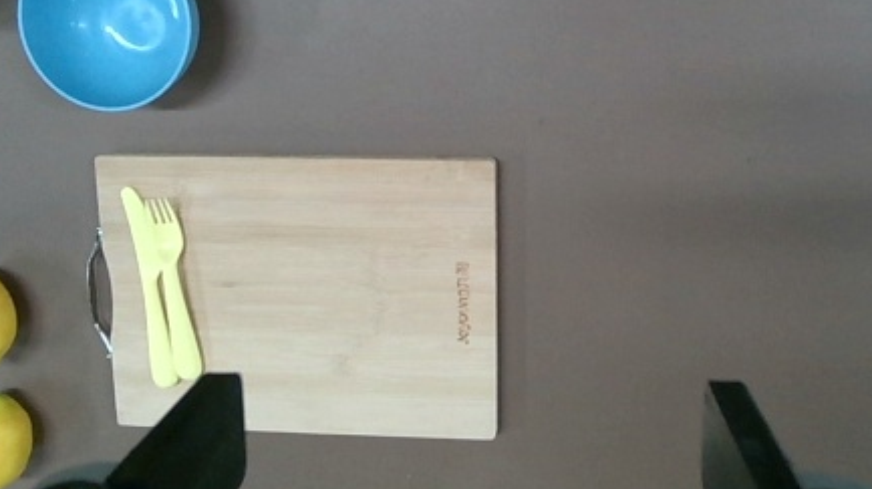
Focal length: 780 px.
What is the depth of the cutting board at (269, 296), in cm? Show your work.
Real size ≈ 32.6 cm
Edges: (112, 295), (497, 298)
Size in pixels = √((497 - 112)² + (298 - 295)²) = 385 px
Depth = focal length · real size / size in pixels = 780 · 32.6 / 385 = 66.0 cm
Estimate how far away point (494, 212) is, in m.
0.628
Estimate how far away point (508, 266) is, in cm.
64.5
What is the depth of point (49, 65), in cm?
59.2
